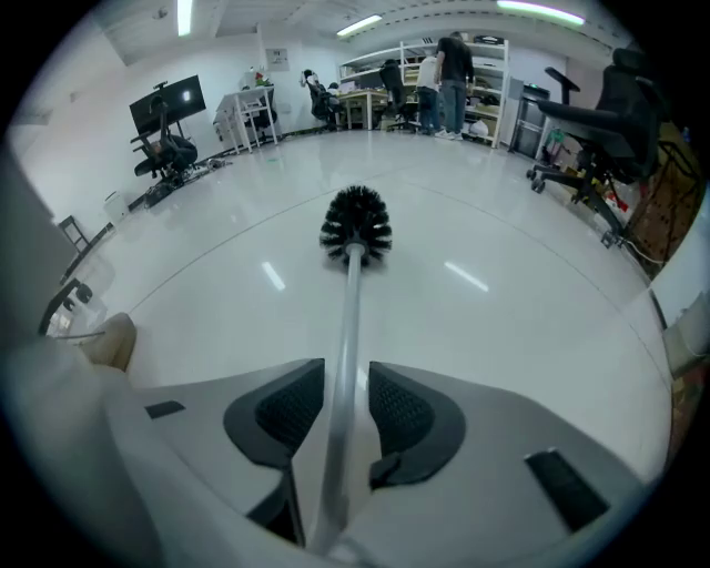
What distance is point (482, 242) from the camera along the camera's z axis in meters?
0.220

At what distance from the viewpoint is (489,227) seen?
248mm

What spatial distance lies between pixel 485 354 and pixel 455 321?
0.137ft

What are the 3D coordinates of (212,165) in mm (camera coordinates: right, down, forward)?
(-1230, -965, 1041)

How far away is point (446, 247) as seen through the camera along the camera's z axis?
0.212 metres

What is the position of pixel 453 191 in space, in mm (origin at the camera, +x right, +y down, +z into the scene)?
(249, -210, 353)

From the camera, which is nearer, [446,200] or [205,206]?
[446,200]

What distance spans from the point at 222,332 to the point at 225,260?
12.3 cm

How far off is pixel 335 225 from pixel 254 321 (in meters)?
0.123

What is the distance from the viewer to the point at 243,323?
14.8 cm

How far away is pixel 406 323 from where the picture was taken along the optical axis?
145mm

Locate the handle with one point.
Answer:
(346, 323)

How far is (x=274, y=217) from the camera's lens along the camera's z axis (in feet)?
0.940

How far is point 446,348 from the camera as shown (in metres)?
0.127

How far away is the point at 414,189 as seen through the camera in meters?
0.355

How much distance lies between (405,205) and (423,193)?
88mm

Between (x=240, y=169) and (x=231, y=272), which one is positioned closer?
(x=231, y=272)

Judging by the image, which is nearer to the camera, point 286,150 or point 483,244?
point 483,244
